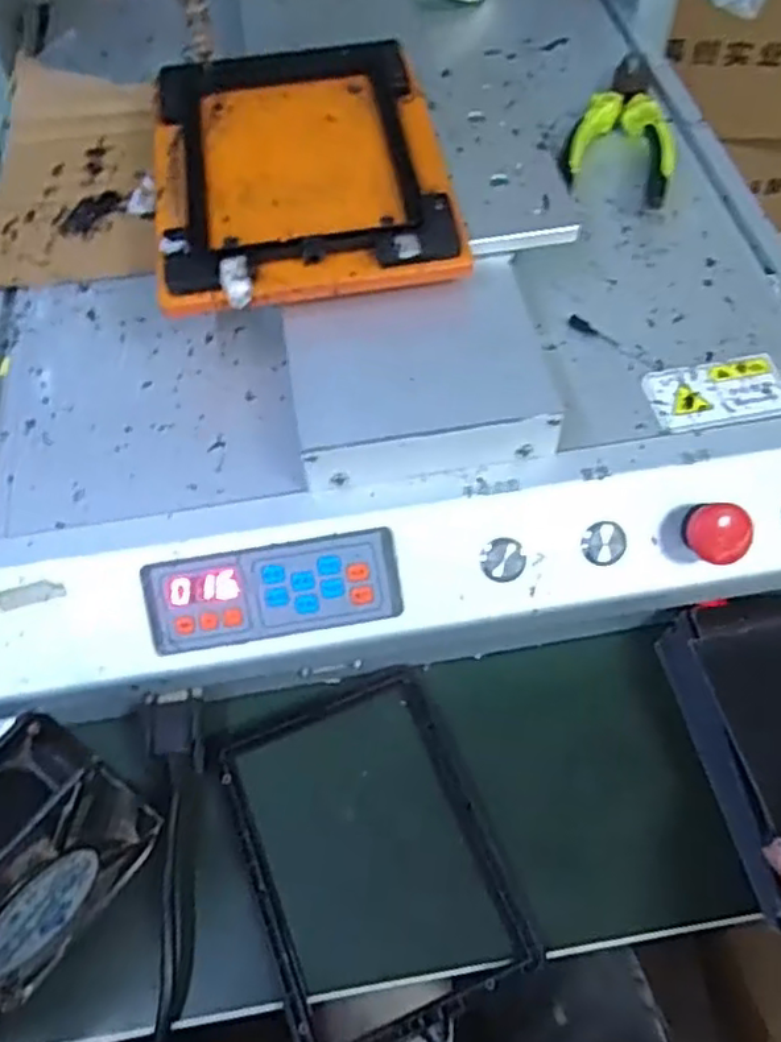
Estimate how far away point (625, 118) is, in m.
0.504
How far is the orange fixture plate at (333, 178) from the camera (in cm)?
44.5
